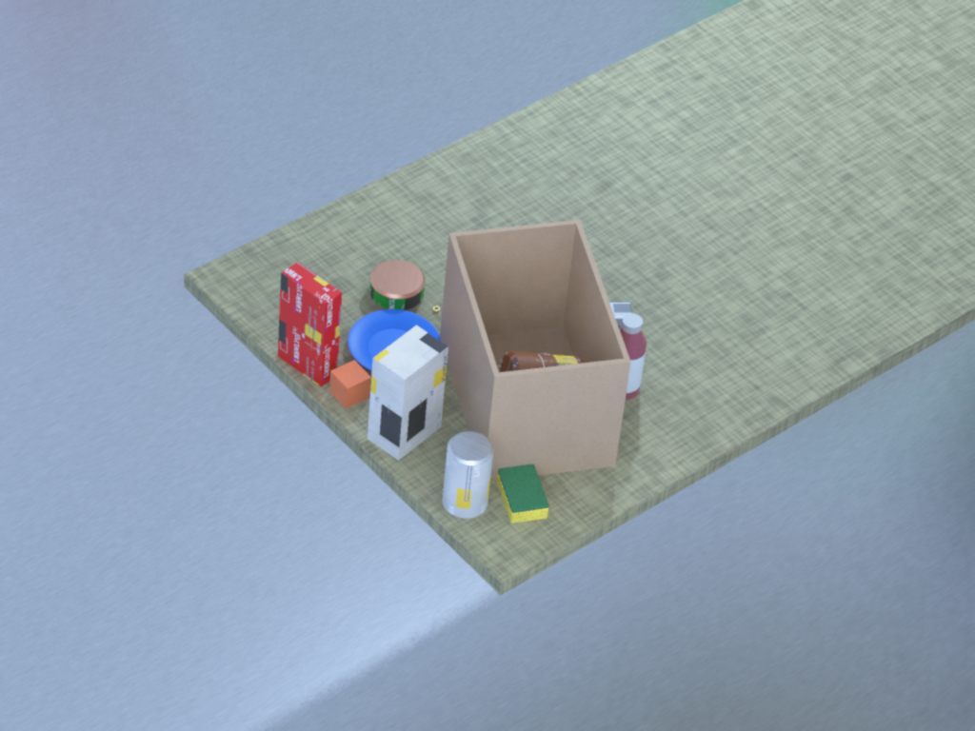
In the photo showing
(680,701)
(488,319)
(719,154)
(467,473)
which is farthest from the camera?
(680,701)

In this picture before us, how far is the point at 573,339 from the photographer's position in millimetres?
4956

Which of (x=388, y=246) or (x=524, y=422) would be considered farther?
(x=388, y=246)

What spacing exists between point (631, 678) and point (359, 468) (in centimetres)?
67.8

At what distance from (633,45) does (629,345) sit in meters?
2.221

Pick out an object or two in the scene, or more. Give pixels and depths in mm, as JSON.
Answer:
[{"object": "block", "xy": [349, 384], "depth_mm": 4841}, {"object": "box", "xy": [308, 324], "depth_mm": 4824}]

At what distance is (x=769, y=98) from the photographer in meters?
5.433

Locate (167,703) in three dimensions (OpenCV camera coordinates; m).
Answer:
(-0.552, 0.583, 5.634)

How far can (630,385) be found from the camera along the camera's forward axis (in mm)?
4900

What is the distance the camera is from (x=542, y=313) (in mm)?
4984

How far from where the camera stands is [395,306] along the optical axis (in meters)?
5.005

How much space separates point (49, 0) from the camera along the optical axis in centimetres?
692.6

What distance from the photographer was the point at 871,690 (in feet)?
18.930

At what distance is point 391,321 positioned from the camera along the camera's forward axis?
196.31 inches

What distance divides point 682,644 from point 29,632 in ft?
3.773

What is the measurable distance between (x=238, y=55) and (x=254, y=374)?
3.053ft

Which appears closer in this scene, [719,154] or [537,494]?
[537,494]

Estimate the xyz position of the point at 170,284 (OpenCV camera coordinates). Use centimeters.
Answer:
(-61.5, -15.8, 635.5)
